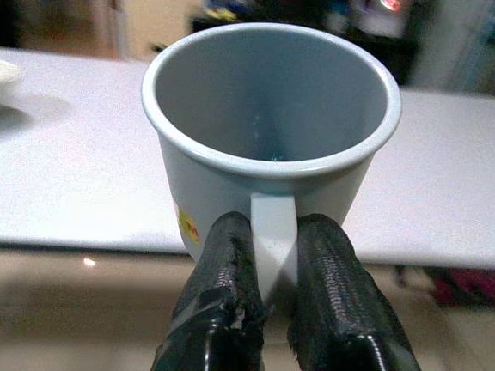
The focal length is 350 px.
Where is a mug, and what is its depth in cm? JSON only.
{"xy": [271, 115], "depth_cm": 15.4}
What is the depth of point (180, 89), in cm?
12.3
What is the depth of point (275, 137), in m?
0.161
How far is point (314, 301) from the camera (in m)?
0.064
